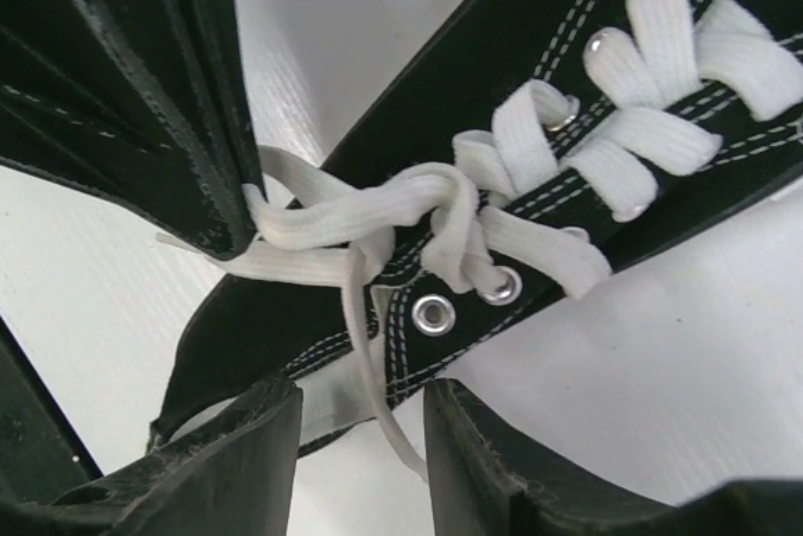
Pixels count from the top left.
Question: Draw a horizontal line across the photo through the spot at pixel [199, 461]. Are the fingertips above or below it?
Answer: above

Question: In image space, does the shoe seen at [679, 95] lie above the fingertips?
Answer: yes

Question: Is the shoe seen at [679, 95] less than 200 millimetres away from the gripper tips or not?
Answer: yes

